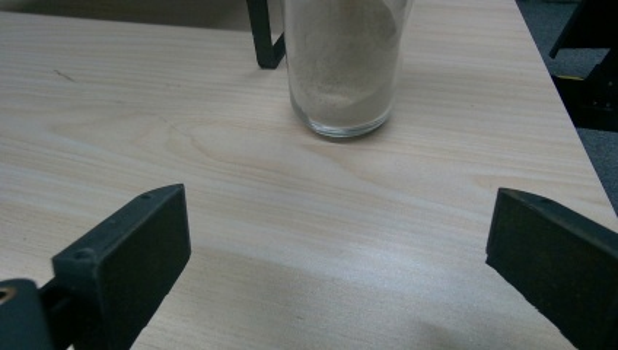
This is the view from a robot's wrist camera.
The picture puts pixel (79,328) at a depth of 2.3 inches.
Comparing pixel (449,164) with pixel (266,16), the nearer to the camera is pixel (449,164).
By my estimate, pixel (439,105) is 10.2 inches from the camera.
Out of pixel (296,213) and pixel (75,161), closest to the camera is pixel (296,213).
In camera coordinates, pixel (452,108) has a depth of 10.1 inches.
